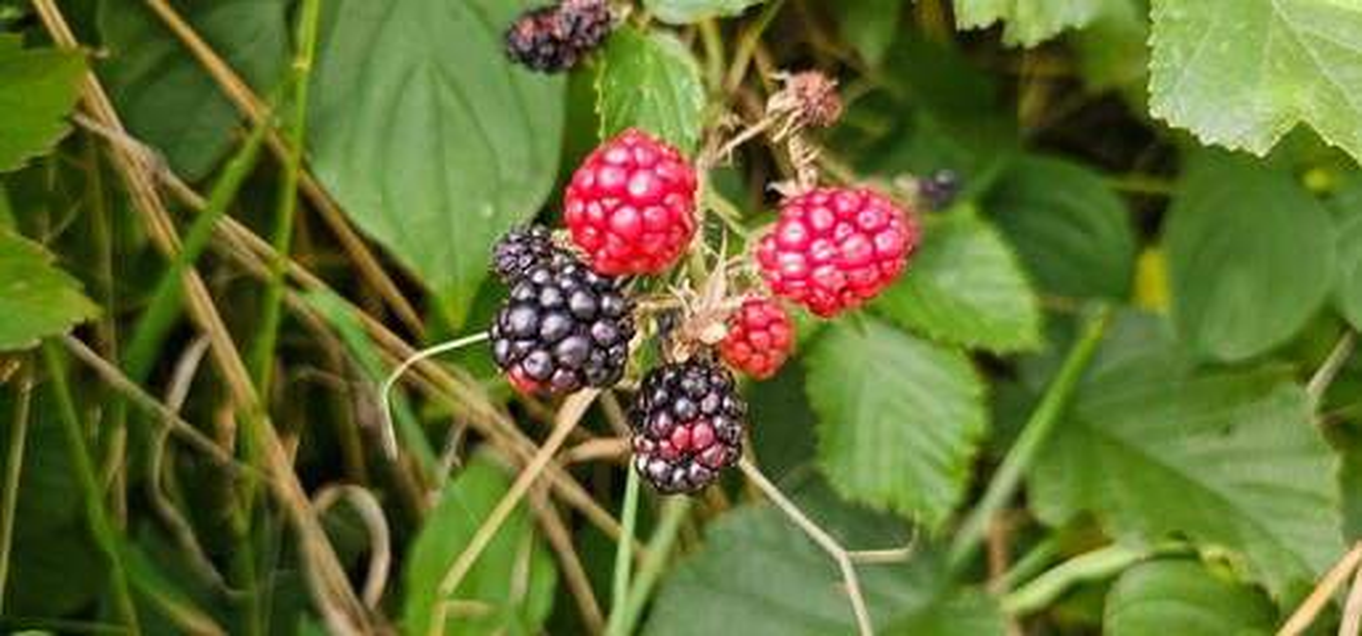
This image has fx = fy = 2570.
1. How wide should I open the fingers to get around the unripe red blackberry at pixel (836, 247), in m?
Around 0.02 meters.
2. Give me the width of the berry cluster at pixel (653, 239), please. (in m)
Around 0.05 meters.
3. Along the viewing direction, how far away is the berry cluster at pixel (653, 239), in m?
Around 0.30 meters.
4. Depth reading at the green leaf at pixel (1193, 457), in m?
Around 0.38 meters.
